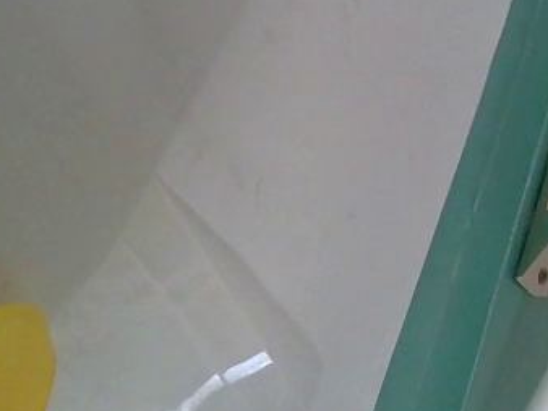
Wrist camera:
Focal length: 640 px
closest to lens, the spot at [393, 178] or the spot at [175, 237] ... The spot at [175, 237]
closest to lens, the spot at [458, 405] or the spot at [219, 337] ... The spot at [219, 337]
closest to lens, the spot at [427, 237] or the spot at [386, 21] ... The spot at [386, 21]
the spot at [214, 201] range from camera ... 116 mm
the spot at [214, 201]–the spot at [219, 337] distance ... 27 mm
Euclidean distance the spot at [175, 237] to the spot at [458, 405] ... 117 mm
